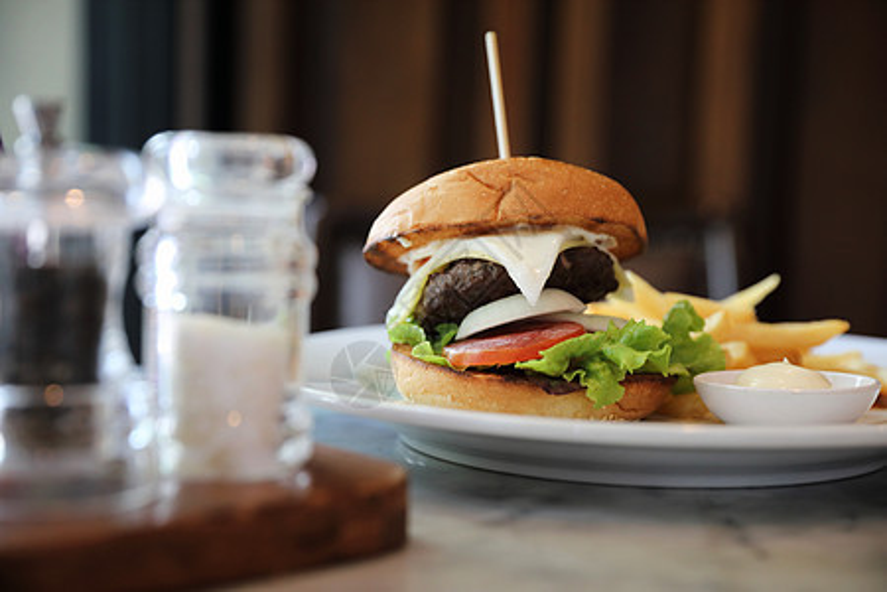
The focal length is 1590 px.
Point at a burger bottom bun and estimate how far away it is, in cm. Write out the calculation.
Position in the image: (519, 391)
Opposite edges: (395, 379), (659, 405)
Apparent size = √((659 − 395)² + (405 − 379)²) = 265 px
Actual size ≈ 10.2 cm
Distance from the camera = focal length × actual size / apparent size = 1590 × 10.2 / 265 = 61.2 cm
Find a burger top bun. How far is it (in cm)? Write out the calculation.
Position in the image: (505, 208)
Opposite edges: (373, 223), (631, 198)
Apparent size = √((631 − 373)² + (223 − 198)²) = 259 px
Actual size ≈ 10.1 cm
Distance from the camera = focal length × actual size / apparent size = 1590 × 10.1 / 259 = 62.0 cm
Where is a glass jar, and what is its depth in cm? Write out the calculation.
Position in the image: (229, 302)
Opposite edges: (225, 137), (229, 480)
Apparent size = √((229 − 225)² + (480 − 137)²) = 343 px
Actual size ≈ 9.7 cm
Distance from the camera = focal length × actual size / apparent size = 1590 × 9.7 / 343 = 45.0 cm
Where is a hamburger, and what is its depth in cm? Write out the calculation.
Position in the image: (525, 296)
Opposite edges: (379, 218), (690, 383)
Apparent size = √((690 − 379)² + (383 − 218)²) = 352 px
Actual size ≈ 13.8 cm
Distance from the camera = focal length × actual size / apparent size = 1590 × 13.8 / 352 = 62.3 cm
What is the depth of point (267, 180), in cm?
44.8
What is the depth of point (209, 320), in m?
0.45
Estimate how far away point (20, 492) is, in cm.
41.4
